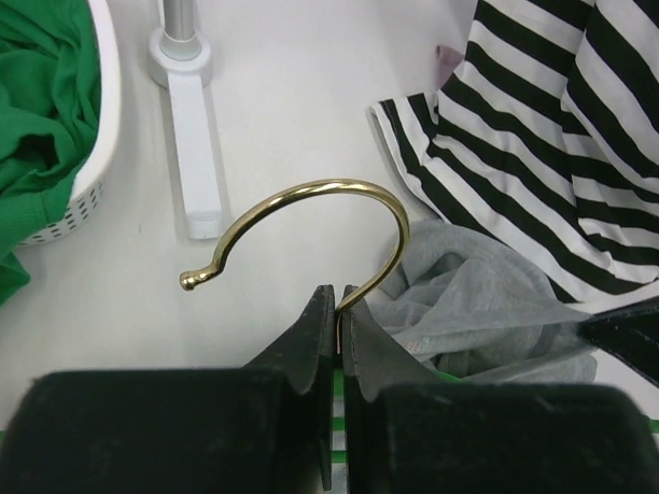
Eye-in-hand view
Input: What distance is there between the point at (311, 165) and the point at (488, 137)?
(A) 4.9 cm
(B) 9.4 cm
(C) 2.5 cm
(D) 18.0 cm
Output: D
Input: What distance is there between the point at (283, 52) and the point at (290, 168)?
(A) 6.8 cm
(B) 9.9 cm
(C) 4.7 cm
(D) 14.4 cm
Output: D
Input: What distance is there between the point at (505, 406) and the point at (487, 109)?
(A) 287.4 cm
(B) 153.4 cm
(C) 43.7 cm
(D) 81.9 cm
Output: C
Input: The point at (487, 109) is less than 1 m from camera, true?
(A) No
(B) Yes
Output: B
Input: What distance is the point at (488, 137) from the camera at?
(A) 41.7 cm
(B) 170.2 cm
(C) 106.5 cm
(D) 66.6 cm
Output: A
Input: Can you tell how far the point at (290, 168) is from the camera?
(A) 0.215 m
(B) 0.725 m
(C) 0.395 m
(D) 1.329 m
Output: C
